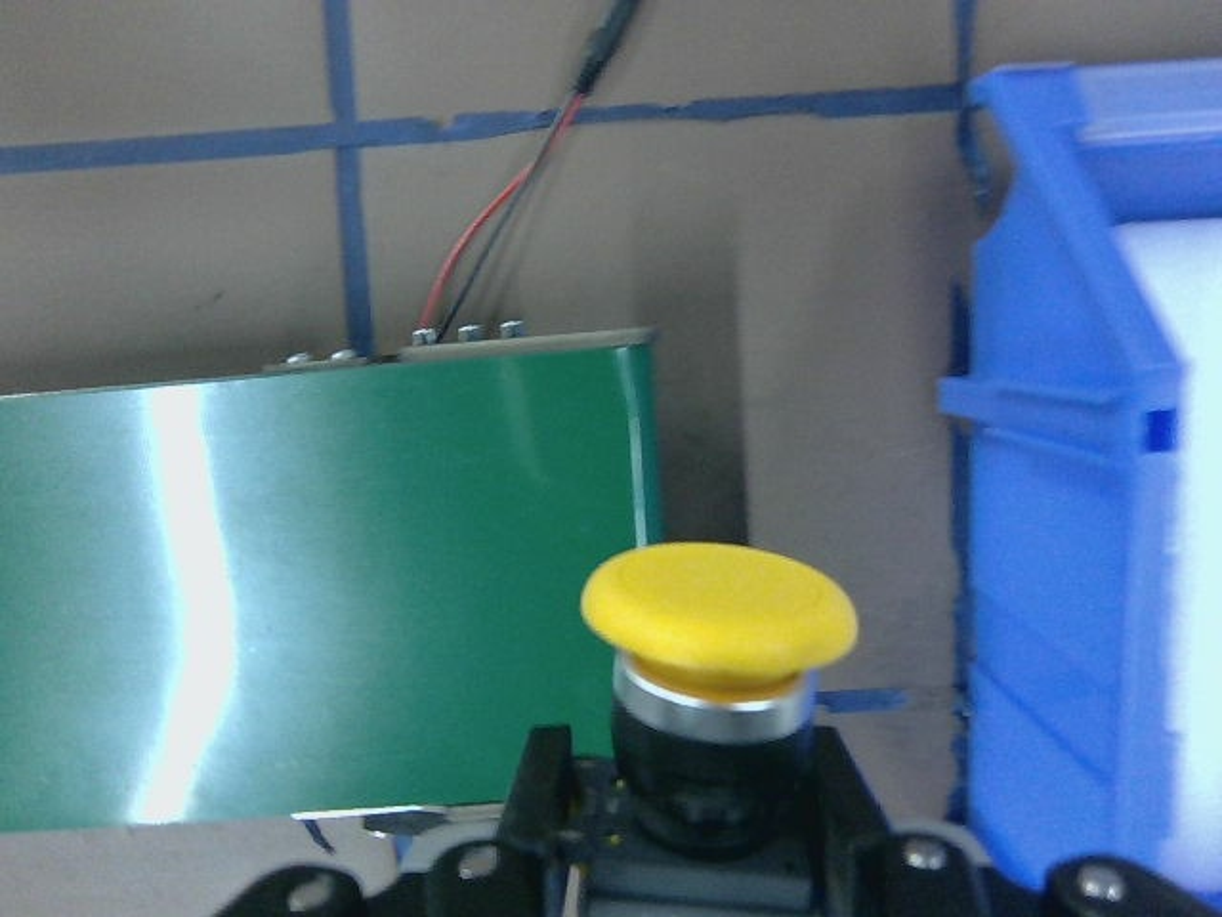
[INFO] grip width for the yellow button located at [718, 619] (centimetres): 4.2
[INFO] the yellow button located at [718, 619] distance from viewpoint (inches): 5.2
